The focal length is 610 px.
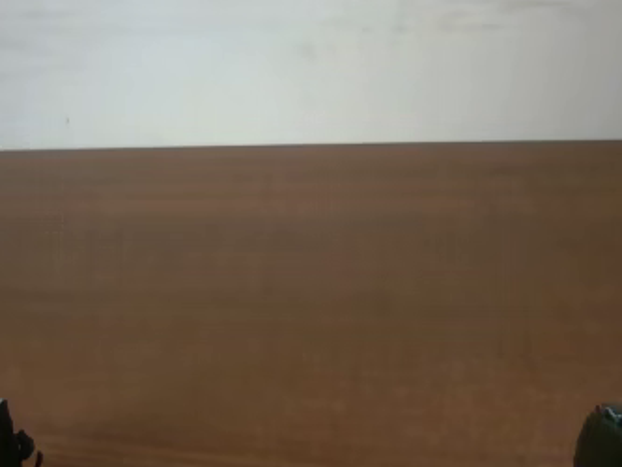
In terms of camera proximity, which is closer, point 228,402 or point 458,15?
point 228,402

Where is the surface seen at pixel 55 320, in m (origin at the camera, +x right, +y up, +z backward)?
(-0.175, -0.059, -0.411)

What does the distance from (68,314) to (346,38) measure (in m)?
0.353

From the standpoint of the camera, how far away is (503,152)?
0.592 metres

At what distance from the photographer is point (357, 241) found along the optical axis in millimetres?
471

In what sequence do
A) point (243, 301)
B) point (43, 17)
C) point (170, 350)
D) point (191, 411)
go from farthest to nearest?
point (43, 17), point (243, 301), point (170, 350), point (191, 411)

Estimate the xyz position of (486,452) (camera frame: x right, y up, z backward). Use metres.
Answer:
(0.085, -0.107, -0.300)

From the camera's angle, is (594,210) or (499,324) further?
(594,210)

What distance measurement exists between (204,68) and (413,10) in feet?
0.695

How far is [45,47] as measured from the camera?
1.992 ft

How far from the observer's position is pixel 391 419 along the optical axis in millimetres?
322

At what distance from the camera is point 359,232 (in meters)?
0.484

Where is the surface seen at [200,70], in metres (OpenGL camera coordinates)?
(-0.111, 0.166, -0.604)

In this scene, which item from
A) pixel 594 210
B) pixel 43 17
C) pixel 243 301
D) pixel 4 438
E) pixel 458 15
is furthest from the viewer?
pixel 43 17

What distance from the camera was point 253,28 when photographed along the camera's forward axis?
579 mm

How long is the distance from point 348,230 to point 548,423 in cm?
21.8

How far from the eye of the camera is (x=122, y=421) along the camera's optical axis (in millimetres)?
331

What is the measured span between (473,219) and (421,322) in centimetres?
13.7

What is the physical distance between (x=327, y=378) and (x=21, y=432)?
0.170 meters

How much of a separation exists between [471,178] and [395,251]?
0.139m

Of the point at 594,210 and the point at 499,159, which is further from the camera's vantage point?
the point at 499,159

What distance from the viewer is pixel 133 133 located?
646mm

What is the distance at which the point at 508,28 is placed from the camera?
1.817 feet
